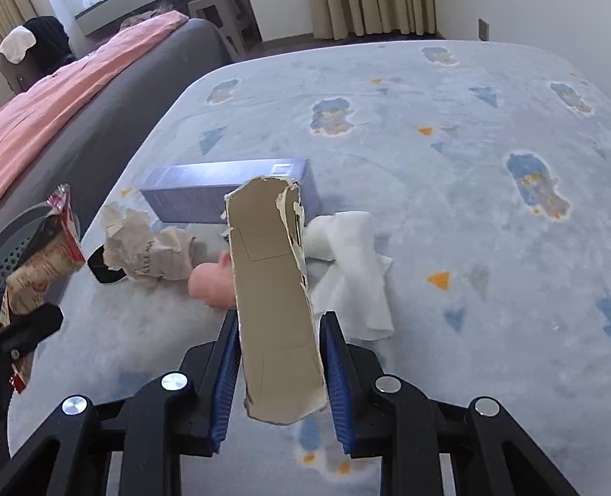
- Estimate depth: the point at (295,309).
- 104 millimeters.
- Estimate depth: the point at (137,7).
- 1702 millimeters.
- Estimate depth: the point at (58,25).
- 1301 millimeters.
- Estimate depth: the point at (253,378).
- 99 millimeters.
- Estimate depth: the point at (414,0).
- 1353 millimeters.
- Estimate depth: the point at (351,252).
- 193 millimeters.
